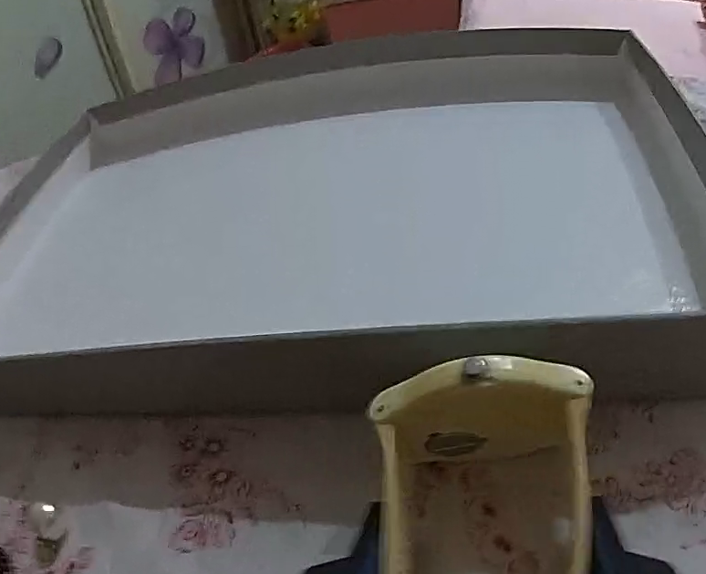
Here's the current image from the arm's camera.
Looking at the surface at x=590, y=227 and the surface at x=60, y=269, what sits nearer the lens is the surface at x=590, y=227.
Looking at the surface at x=306, y=122 and the surface at x=395, y=261, what sits nearer the lens is the surface at x=395, y=261.
Looking at the surface at x=274, y=425 and the surface at x=312, y=166, what sits nearer the lens is the surface at x=274, y=425.
The z-distance from the camera to the surface at x=525, y=67 is 10.3 inches.
The distance of the surface at x=60, y=269 from the surface at x=274, y=425 is about 6.5 inches.
